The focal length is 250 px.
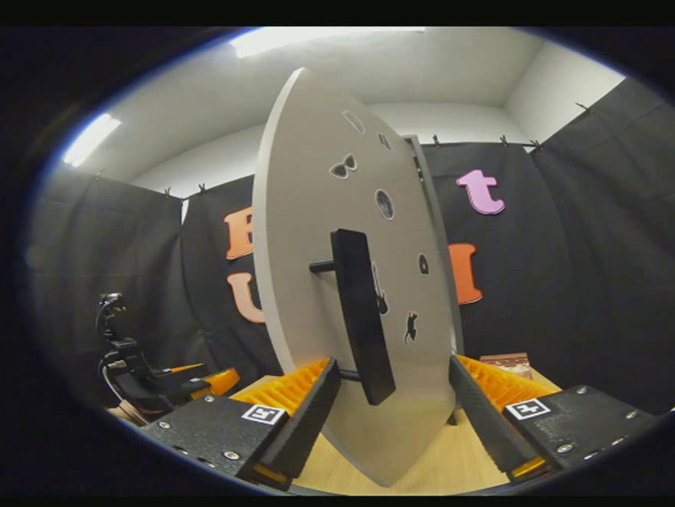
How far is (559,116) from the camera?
3.158 feet

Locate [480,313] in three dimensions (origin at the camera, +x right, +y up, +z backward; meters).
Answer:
(0.570, -0.275, -0.834)

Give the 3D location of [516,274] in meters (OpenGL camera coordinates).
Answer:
(0.730, -0.089, -0.799)

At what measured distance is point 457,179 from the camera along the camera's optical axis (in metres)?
0.969

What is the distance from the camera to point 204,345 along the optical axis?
3.568 feet

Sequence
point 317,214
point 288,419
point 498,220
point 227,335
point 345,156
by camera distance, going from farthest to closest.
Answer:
point 227,335 > point 498,220 > point 345,156 > point 317,214 > point 288,419

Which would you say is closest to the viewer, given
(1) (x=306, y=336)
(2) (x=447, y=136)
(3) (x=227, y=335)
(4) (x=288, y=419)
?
(4) (x=288, y=419)

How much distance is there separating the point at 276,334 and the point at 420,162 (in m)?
0.487

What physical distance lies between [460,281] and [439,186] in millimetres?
491

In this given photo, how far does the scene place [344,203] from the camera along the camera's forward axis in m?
0.220

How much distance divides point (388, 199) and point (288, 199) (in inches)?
6.99

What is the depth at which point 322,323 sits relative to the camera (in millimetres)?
161

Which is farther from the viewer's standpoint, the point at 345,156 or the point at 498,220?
the point at 498,220

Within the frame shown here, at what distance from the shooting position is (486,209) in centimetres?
89.7

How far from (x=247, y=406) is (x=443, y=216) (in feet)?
3.409

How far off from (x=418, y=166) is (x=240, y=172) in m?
1.649

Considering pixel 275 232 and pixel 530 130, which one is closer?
pixel 275 232

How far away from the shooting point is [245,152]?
1.756m

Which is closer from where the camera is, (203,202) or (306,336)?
(306,336)

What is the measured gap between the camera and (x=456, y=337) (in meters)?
0.399

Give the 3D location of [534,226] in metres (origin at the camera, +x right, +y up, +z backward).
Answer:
(0.843, 0.153, -0.799)

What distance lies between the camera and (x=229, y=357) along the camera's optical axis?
1072 millimetres

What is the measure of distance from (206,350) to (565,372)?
5.902 feet
